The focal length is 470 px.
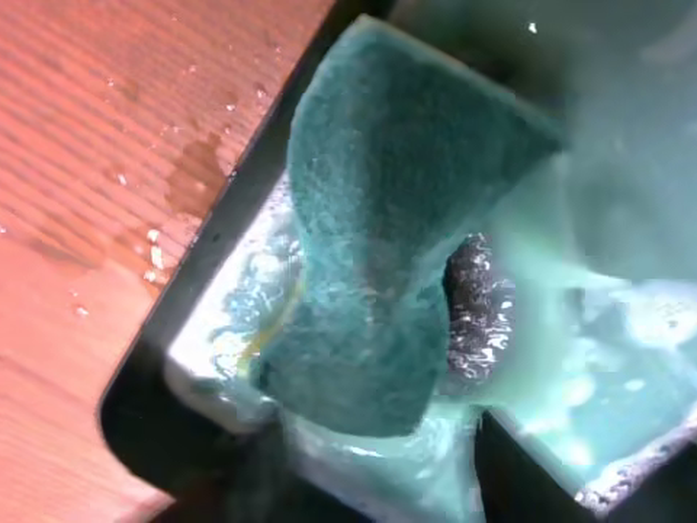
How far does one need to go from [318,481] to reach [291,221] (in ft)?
0.37

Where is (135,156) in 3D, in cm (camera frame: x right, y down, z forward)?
(-7.2, -3.6, 16.5)

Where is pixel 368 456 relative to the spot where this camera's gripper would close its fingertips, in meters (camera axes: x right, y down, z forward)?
(0.003, 0.046, 0.098)

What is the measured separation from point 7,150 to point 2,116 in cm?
1.1

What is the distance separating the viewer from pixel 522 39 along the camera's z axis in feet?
0.43

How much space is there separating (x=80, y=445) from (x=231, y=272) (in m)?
0.12

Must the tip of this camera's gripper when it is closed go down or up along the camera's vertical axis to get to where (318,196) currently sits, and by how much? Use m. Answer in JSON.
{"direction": "up", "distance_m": 0.050}

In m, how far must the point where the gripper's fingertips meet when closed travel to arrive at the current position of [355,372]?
0.05

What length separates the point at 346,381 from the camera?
14.4 cm

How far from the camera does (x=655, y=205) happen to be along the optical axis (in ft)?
0.46

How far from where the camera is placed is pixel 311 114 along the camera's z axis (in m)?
0.11

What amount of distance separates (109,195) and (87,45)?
0.05 m

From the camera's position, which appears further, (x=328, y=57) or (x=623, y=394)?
(x=623, y=394)

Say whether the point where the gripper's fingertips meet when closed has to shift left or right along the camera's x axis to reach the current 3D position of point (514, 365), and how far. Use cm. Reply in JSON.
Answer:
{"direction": "right", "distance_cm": 5.5}

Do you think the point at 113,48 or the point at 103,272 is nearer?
the point at 113,48

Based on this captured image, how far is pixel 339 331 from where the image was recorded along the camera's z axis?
138 millimetres

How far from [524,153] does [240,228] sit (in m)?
0.09

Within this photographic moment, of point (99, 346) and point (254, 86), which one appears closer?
point (254, 86)

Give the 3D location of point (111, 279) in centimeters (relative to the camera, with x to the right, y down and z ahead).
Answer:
(-9.0, 0.7, 18.5)

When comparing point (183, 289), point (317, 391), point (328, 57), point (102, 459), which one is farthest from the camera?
point (102, 459)

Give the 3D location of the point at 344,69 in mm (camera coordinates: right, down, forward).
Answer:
(-1, -44, 107)

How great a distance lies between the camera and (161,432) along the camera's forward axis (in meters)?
0.17

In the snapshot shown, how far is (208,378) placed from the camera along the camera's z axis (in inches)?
7.43

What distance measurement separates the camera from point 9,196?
178 mm

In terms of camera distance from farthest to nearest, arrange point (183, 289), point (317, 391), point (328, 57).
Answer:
point (183, 289), point (317, 391), point (328, 57)

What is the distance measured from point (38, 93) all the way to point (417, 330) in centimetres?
14.6

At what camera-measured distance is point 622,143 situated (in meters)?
0.13
